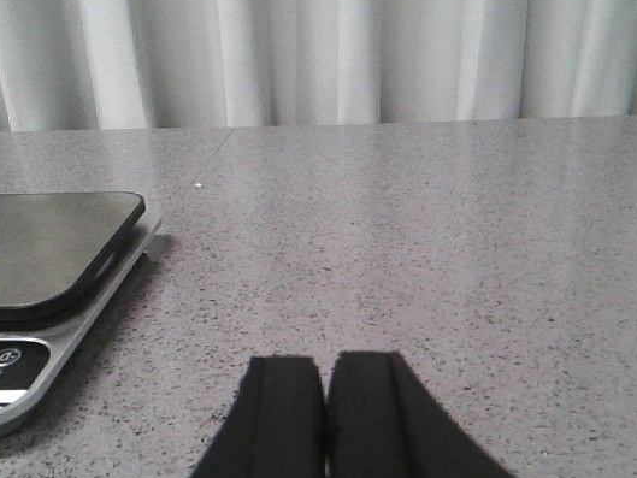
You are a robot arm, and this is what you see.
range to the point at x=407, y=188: 19.2 in
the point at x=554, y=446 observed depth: 9.1 in
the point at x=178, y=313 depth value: 12.7 in
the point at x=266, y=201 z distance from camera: 18.5 in
